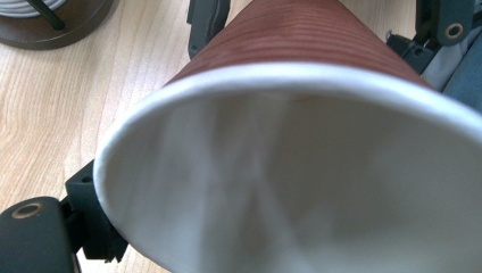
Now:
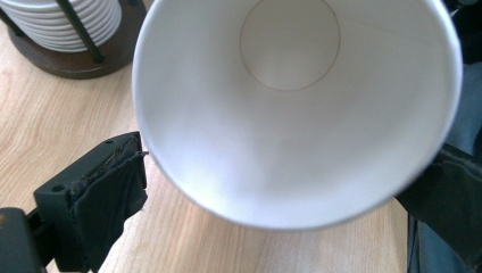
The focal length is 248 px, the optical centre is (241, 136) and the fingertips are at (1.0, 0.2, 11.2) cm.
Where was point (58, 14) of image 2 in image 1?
out of view
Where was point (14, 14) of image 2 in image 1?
out of view
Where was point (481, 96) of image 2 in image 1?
out of view
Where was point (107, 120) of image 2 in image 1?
[79, 97]
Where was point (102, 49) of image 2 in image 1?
[61, 12]
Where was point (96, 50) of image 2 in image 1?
[52, 14]
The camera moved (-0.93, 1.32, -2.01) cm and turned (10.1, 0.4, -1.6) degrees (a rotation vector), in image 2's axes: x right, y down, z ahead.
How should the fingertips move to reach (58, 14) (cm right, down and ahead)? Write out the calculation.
Match in image 1: out of view, so can't triangulate
Estimated depth ≈ 16.2 cm
Right of the camera ≈ -12.1 cm
Down from the camera ≈ -8.1 cm
From the fingertips = (right, down, depth) - fingertips = (-12.1, -8.1, 16.2) - (1.0, 0.2, 11.2) = (-13.1, -8.3, 5.0) cm
If I closed now, would that point be between the fingertips? no
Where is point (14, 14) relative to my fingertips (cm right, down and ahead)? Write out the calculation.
Match in image 1: out of view, so can't triangulate
Estimated depth ≈ 16.3 cm
Right of the camera = (x - centre x) · depth / focal length = (14 - 241) · 16.3 / 248 = -14.9 cm
Down from the camera = (y - centre y) · depth / focal length = (14 - 136) · 16.3 / 248 = -8.0 cm
From the fingertips = (right, down, depth) - fingertips = (-14.9, -8.0, 16.3) - (1.0, 0.2, 11.2) = (-15.9, -8.2, 5.1) cm
If I closed now, would that point be between the fingertips? no
